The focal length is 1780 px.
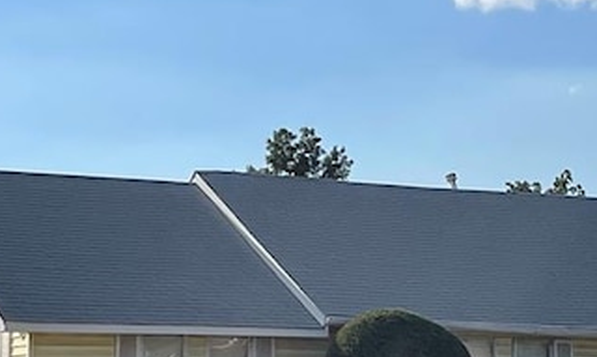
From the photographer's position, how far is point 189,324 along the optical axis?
26.0m

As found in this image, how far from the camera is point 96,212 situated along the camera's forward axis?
2935 cm

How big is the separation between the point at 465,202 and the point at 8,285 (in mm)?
10661

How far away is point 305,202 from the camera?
31.3 meters

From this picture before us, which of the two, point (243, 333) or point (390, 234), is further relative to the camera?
point (390, 234)

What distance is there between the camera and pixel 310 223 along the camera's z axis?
3055cm

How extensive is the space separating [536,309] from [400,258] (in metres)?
2.49

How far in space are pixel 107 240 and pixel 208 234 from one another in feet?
6.66

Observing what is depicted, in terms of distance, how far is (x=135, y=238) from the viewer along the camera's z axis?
28645 mm

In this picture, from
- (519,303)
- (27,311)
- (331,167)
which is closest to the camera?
(27,311)

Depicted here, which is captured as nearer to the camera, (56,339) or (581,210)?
(56,339)

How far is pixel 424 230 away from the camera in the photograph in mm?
31599

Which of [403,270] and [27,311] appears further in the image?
[403,270]

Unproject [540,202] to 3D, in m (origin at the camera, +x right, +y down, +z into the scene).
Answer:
(4.65, 0.47, 34.07)

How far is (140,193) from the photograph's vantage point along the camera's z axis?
30539 millimetres

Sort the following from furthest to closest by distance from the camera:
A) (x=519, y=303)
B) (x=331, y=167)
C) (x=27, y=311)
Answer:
(x=331, y=167) > (x=519, y=303) > (x=27, y=311)

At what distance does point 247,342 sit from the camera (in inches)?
1064

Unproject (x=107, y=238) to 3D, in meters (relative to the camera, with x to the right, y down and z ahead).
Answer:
(-3.04, 0.95, 28.36)

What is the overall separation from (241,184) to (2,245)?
585 cm

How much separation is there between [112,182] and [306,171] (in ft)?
98.7

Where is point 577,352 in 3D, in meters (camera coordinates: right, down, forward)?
(4.65, 2.89, 29.44)

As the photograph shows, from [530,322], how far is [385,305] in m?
2.56

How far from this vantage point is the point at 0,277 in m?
25.7
